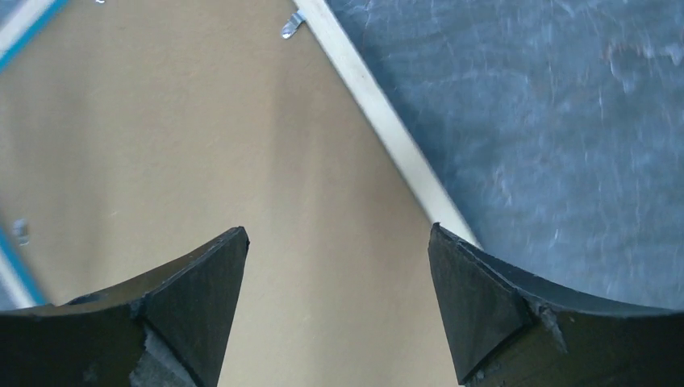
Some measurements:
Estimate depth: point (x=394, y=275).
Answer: 234mm.
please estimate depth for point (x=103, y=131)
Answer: 269mm.
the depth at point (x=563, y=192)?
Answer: 207mm.
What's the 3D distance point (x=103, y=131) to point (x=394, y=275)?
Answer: 246mm.
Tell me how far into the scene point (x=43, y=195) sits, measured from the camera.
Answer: 288mm.
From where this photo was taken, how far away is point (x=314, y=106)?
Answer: 228mm.
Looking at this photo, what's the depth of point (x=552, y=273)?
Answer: 214mm.
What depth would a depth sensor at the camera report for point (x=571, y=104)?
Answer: 201mm.
